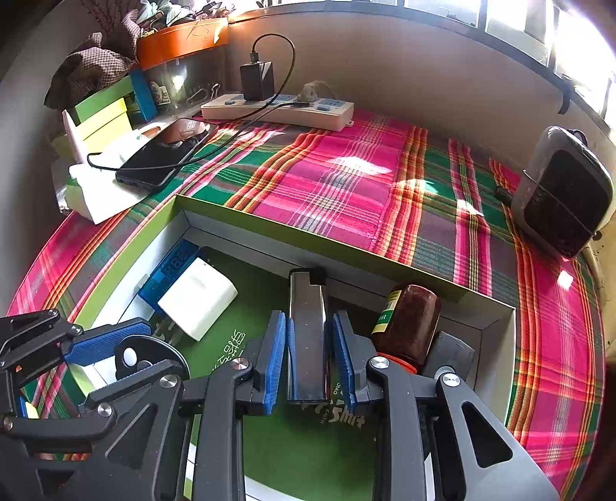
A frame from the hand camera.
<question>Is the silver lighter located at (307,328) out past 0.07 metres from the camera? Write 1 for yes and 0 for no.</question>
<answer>1</answer>
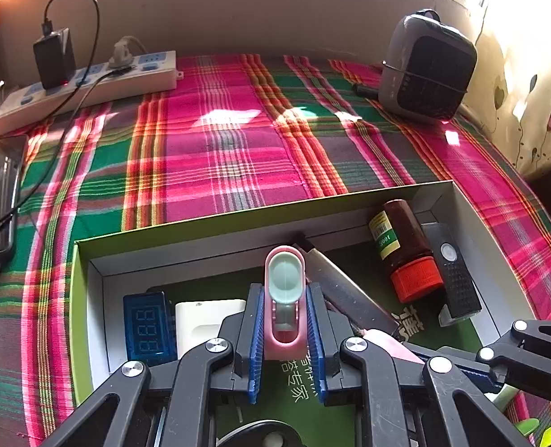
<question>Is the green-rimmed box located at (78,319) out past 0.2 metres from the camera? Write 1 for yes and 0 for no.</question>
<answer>0</answer>
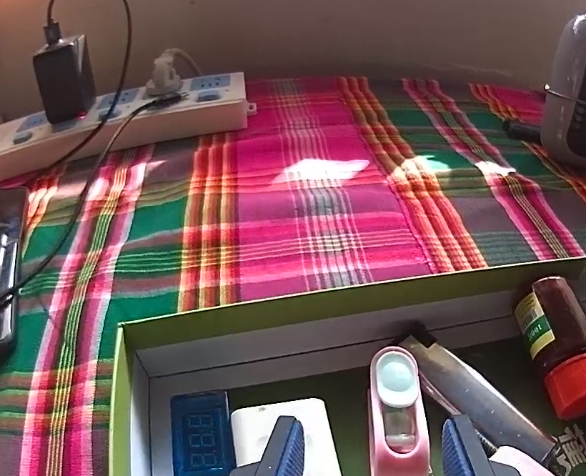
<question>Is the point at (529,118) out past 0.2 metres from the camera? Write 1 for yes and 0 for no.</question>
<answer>1</answer>
